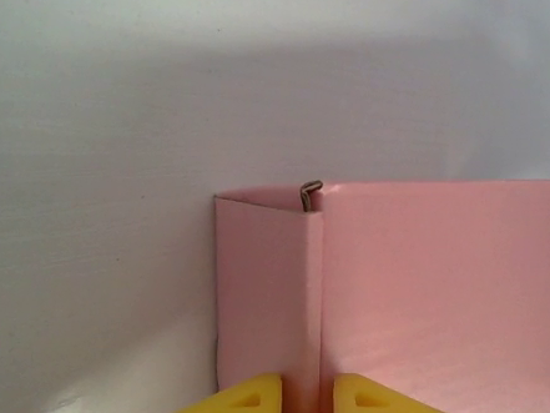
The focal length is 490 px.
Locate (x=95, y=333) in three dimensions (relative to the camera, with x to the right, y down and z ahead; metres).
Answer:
(-0.035, 0.025, 0.098)

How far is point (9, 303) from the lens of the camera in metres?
0.085

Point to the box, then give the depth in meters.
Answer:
[472, 295], 0.100 meters

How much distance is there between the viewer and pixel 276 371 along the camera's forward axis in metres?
0.092

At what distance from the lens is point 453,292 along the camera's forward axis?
0.098 meters

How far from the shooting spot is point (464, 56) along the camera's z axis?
25.0 centimetres

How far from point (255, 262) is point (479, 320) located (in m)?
0.050

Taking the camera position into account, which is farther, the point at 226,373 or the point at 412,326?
the point at 226,373

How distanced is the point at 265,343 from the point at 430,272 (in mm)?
36

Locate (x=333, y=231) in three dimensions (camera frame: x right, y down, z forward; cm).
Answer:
(1.0, 0.4, 8.3)

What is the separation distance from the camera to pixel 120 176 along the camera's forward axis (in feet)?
0.327

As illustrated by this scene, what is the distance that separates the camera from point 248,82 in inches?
4.98

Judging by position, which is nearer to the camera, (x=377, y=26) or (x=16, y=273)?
(x=16, y=273)

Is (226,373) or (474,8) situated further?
(474,8)

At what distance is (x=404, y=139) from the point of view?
0.655 feet

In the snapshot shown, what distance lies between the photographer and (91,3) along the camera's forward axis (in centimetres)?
9.3
